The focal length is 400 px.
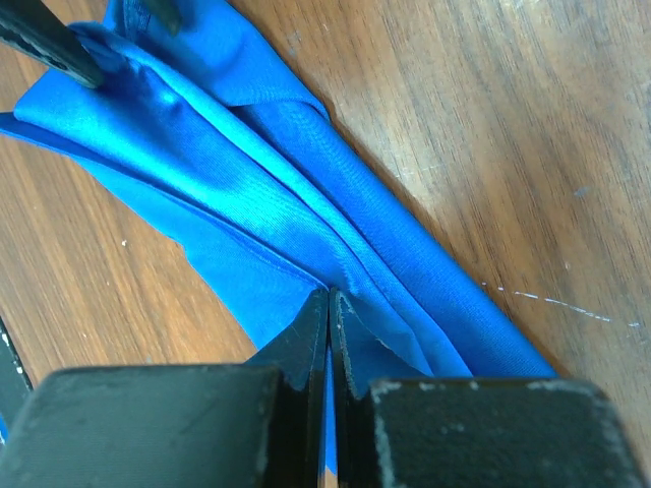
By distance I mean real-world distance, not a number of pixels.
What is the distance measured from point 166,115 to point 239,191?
40mm

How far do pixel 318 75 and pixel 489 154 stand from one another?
6.3 cm

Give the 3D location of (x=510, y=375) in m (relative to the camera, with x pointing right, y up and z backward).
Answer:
(0.058, -0.041, -0.130)

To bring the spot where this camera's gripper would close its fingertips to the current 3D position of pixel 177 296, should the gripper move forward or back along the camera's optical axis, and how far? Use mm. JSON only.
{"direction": "forward", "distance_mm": 45}

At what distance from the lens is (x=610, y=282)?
116 mm

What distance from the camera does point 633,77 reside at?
0.102 meters

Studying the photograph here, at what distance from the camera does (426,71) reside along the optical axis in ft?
0.401

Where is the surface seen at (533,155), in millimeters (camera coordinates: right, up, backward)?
(58, 28, -116)

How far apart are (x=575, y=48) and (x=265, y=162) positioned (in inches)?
3.82

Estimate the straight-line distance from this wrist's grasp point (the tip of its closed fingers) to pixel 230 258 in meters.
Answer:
0.043

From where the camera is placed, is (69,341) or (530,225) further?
(69,341)

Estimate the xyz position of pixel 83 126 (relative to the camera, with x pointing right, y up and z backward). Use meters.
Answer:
(-0.088, 0.044, -0.139)

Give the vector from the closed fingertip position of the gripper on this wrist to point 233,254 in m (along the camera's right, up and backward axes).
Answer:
(-0.038, 0.016, -0.007)

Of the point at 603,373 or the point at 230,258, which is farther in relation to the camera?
the point at 230,258

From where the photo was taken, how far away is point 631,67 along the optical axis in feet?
0.334

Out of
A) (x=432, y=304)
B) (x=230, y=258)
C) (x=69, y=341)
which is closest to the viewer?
(x=432, y=304)

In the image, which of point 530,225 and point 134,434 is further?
point 530,225

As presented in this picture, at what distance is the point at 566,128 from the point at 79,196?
21.9 cm

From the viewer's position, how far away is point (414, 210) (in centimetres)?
13.5

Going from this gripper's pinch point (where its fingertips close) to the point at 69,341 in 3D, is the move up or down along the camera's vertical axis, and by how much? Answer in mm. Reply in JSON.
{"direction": "down", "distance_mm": 39}

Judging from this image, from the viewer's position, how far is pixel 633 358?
11.8 cm

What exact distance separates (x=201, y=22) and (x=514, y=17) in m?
0.102

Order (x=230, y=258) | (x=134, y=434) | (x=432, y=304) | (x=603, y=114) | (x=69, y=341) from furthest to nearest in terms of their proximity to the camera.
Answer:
(x=69, y=341), (x=230, y=258), (x=432, y=304), (x=603, y=114), (x=134, y=434)

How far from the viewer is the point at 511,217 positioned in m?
0.123

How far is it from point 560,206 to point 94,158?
156mm

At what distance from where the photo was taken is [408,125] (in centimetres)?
12.8

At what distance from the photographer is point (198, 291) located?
187 mm
